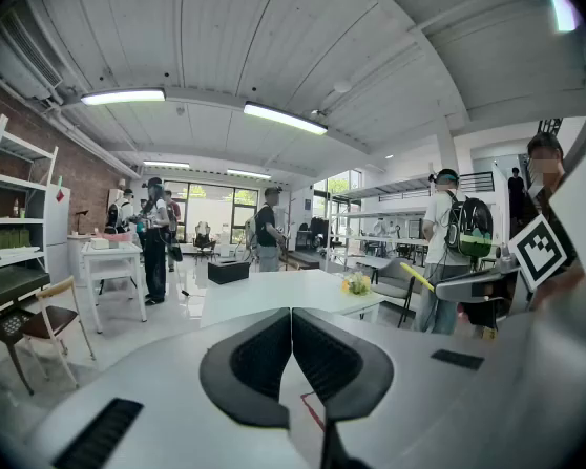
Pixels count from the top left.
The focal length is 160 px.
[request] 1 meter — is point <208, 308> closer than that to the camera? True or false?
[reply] true
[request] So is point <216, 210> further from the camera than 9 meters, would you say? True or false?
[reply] false
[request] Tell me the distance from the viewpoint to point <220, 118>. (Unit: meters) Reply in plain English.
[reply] The estimated depth of point <220, 118> from the camera is 2.21 meters.
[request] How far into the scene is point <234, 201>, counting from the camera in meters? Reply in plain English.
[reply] The z-distance from the camera to point <234, 201> is 5.09 meters.
